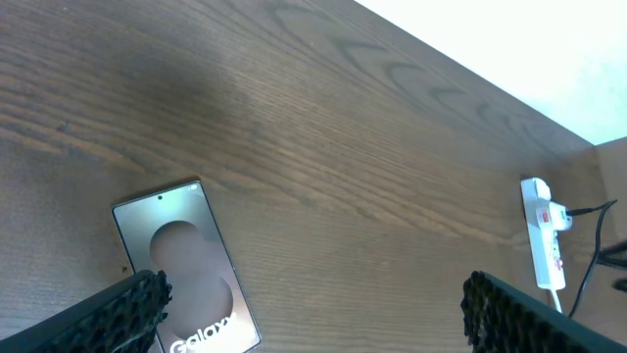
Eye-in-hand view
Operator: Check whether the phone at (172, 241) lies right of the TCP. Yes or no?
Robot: No.
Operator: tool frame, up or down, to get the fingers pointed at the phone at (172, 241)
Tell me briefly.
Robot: Move down.
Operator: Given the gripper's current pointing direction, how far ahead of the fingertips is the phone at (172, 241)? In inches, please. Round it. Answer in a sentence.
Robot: Along the tool axis, the phone at (172, 241) sits beyond the tool tip by 6in.
